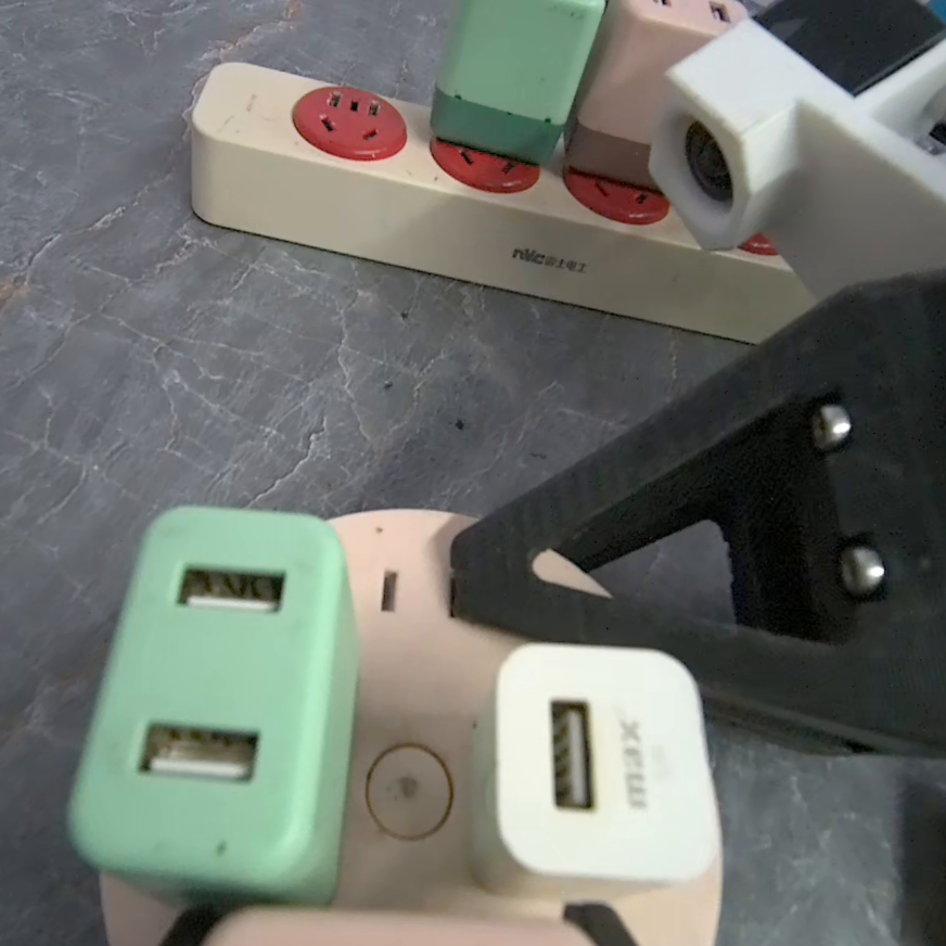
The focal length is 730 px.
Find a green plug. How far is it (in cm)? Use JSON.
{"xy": [531, 13], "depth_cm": 20.2}
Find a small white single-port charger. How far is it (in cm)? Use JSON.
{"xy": [596, 785], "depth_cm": 7.8}
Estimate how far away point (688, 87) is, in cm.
14.2
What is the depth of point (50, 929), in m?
0.13
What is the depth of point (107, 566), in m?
0.17
